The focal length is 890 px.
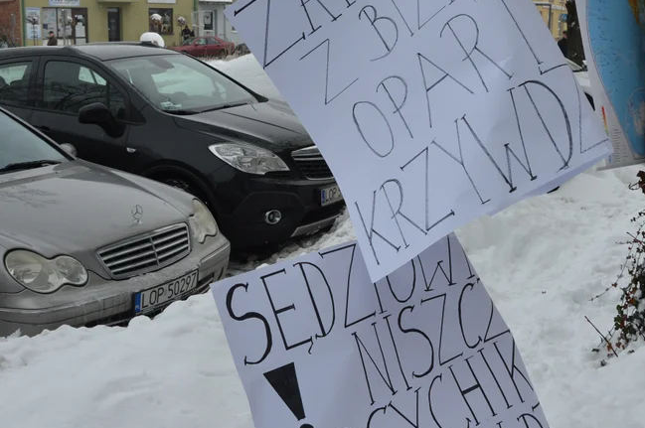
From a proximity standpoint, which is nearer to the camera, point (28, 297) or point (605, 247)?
point (28, 297)

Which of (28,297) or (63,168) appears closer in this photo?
(28,297)

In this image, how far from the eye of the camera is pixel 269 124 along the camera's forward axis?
23.4ft

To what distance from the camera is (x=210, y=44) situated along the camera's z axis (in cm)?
3926

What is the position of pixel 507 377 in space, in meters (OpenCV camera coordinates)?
(0.53, 0.47, 2.55)

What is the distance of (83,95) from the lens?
746cm

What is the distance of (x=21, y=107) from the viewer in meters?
7.80

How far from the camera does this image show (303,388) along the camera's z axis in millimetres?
2240

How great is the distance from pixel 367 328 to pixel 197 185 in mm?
4550

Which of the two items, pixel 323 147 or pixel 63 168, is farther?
pixel 63 168

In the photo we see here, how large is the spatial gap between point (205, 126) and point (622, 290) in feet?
12.0

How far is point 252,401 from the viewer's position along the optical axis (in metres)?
2.18

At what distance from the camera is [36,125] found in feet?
24.8

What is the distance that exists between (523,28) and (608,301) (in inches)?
110

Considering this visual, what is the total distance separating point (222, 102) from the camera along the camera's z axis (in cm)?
764

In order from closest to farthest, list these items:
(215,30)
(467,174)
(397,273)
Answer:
(467,174) → (397,273) → (215,30)

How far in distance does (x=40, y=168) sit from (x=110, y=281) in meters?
1.39

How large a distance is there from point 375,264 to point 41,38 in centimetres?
5711

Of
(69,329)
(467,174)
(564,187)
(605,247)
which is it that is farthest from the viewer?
(564,187)

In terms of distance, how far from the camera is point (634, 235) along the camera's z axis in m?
5.65

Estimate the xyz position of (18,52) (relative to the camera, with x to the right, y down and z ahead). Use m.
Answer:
(-2.69, -1.43, 8.01)

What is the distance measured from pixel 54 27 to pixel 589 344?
189ft

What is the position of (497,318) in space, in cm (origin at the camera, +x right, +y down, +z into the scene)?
(51, 30, 258)
